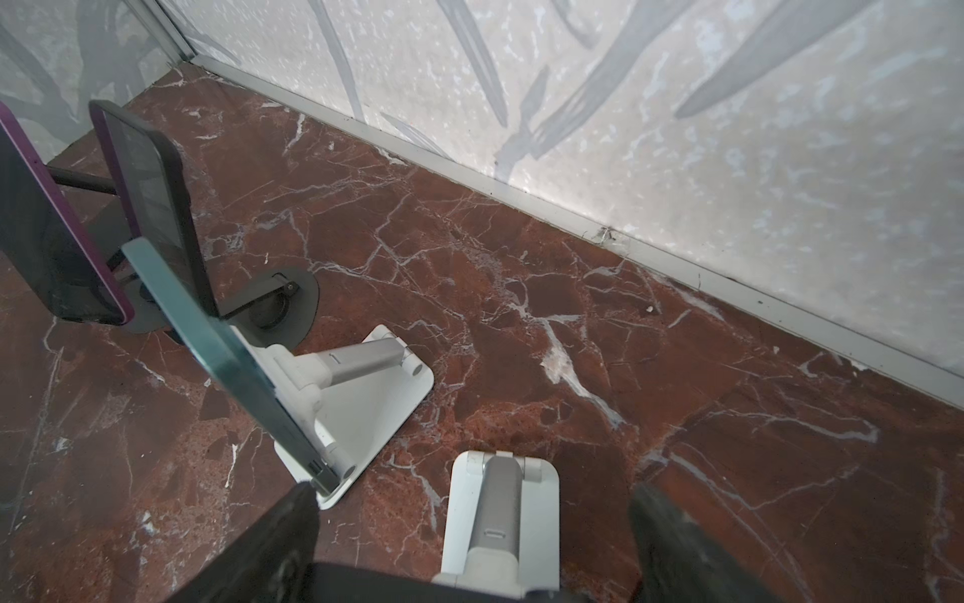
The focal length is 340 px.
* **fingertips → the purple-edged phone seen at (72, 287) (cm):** 34.4
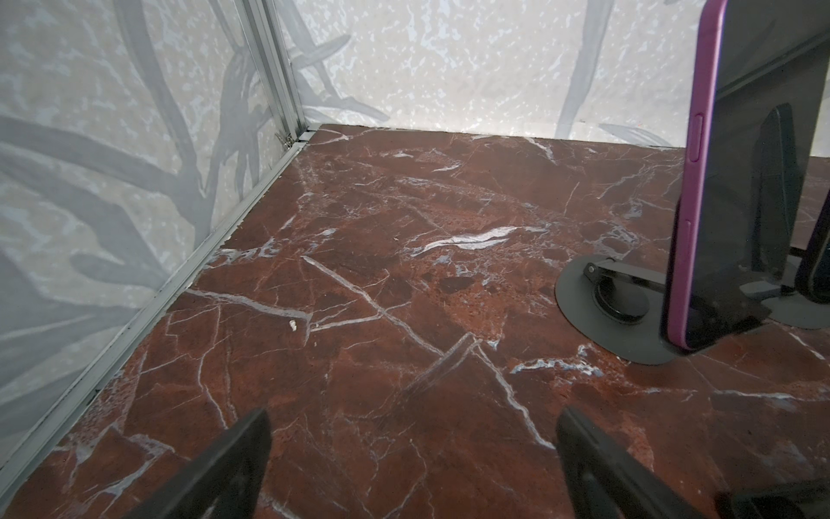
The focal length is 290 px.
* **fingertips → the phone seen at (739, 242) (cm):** 16.7
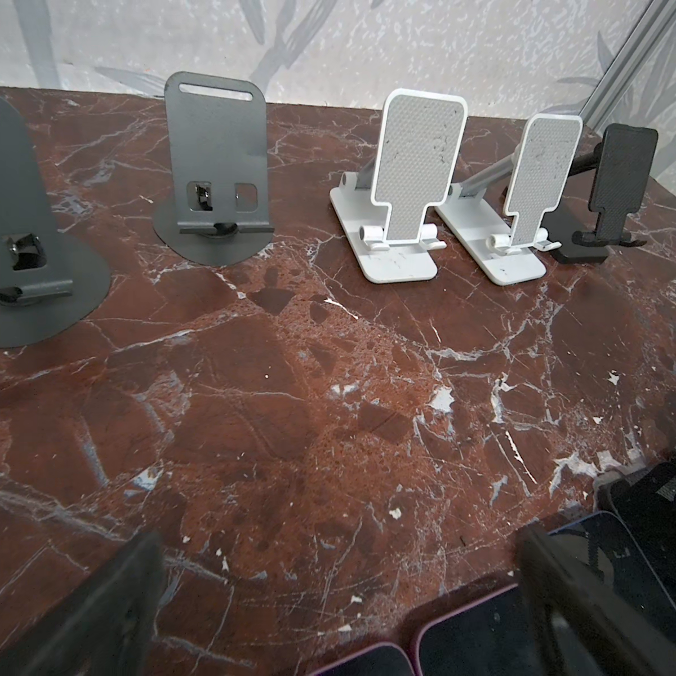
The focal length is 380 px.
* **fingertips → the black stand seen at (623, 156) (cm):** 40.0
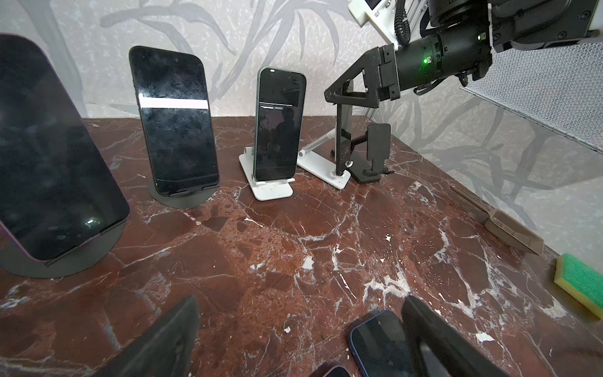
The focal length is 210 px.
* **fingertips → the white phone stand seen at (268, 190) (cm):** 25.1
